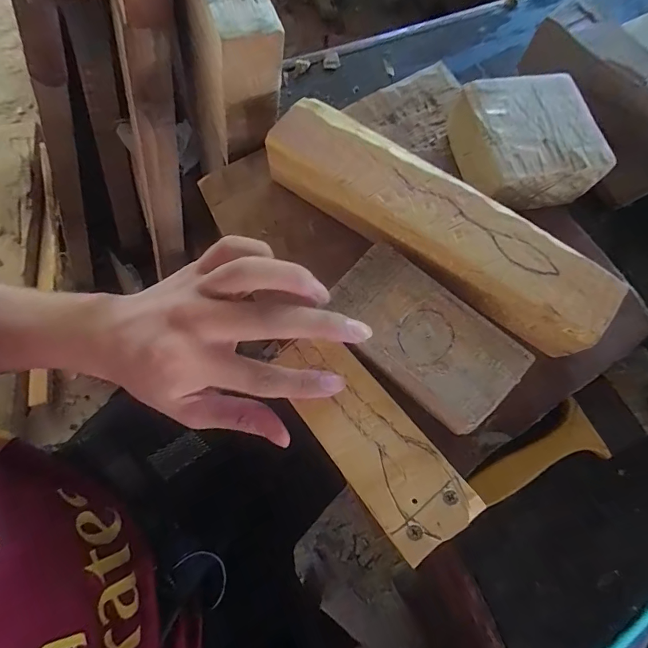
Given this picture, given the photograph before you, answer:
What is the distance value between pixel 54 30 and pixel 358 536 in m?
0.969

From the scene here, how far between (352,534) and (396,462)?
2.549ft

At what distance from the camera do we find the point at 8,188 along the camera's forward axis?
1.061 m

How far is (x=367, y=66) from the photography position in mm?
357

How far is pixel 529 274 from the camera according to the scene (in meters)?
0.232

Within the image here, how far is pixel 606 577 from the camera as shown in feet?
0.826

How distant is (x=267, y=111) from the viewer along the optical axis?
0.276 meters

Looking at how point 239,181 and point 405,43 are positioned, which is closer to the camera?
point 239,181

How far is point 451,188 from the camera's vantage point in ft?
0.809

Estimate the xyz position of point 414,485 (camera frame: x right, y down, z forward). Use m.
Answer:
(0.049, 0.088, 0.223)

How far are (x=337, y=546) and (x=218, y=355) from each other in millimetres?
842

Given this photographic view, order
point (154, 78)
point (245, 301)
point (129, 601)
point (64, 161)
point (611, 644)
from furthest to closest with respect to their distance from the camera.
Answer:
point (64, 161) > point (154, 78) > point (129, 601) > point (611, 644) > point (245, 301)

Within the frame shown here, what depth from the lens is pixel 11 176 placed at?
106.5 cm

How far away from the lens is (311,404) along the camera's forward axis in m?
0.236

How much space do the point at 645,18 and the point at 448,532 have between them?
451 millimetres

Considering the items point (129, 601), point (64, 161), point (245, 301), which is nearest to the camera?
point (245, 301)

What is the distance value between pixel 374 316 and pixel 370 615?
33.71 inches

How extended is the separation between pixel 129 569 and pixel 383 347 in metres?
0.235

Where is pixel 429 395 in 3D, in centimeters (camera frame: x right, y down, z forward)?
(5.9, 4.0, 22.9)

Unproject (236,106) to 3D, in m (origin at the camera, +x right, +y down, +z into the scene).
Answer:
(-0.057, -0.141, 0.266)

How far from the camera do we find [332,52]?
355 mm

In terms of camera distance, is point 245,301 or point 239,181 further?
point 239,181

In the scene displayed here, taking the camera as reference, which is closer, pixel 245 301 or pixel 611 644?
pixel 245 301
